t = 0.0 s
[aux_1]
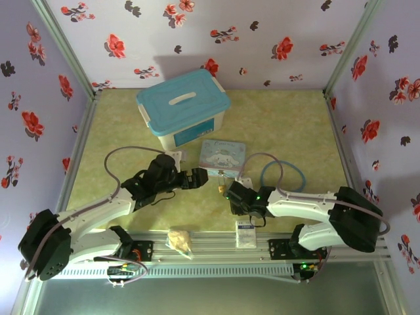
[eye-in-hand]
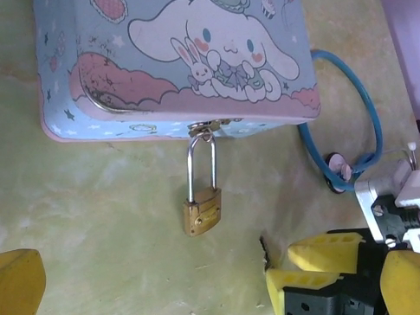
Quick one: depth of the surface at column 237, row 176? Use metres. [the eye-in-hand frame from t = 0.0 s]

The photo places the surface at column 237, row 176 at a depth of 0.284 metres.

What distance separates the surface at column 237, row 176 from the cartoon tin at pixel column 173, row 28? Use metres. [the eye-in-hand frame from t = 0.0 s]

The distance from the surface at column 237, row 176 to the cartoon tin at pixel column 173, row 28 is 0.146 metres.

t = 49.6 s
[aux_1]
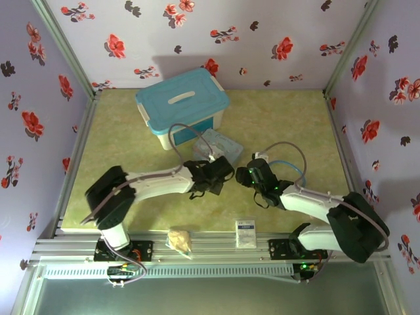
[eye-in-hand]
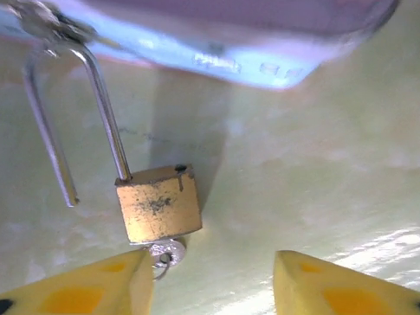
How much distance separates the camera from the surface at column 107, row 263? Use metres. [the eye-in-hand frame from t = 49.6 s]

In camera coordinates, the surface at column 107, row 263 has a depth of 0.082 metres.

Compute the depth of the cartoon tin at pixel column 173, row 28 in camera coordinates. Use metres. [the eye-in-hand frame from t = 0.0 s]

The cartoon tin at pixel column 173, row 28 appears at a camera distance of 0.169 metres.

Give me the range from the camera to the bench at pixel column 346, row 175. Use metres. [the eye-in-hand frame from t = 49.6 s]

Along the camera's viewing axis, the bench at pixel column 346, row 175 is 0.141 metres out.

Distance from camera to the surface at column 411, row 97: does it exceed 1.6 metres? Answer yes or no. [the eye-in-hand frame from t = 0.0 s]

no

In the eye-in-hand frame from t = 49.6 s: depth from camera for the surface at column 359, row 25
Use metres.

The range from the camera to the surface at column 359, row 25 is 0.067 metres.

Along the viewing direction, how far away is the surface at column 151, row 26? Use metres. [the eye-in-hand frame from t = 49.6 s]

The surface at column 151, row 26 lies at roughly 0.073 metres from the camera.

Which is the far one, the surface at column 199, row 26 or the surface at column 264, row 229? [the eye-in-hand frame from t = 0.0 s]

Comparing the surface at column 264, row 229 and the surface at column 199, row 26, the more distant object is the surface at column 264, row 229.

